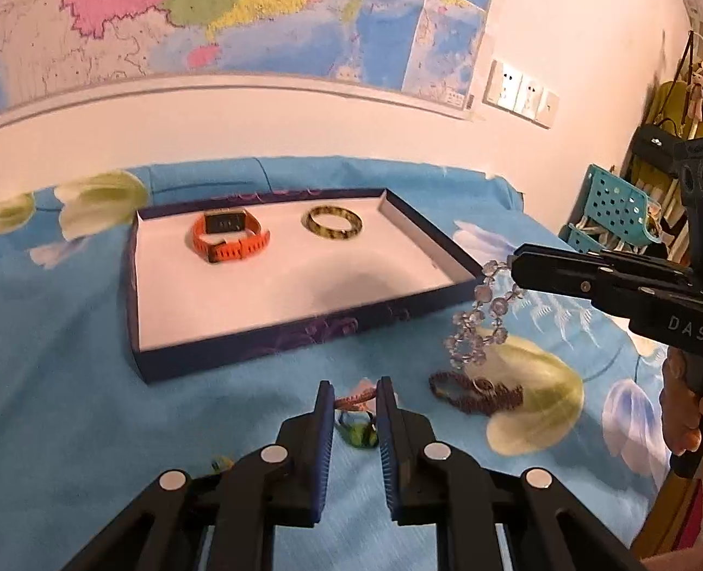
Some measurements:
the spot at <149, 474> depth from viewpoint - 129 mm
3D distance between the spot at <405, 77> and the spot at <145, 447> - 513 mm
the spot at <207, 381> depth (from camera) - 185 mm
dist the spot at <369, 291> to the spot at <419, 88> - 349 mm
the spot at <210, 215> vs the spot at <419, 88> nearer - the spot at <210, 215>
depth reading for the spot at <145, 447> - 139 mm
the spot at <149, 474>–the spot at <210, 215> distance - 236 mm
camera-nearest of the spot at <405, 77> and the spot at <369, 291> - the spot at <369, 291>
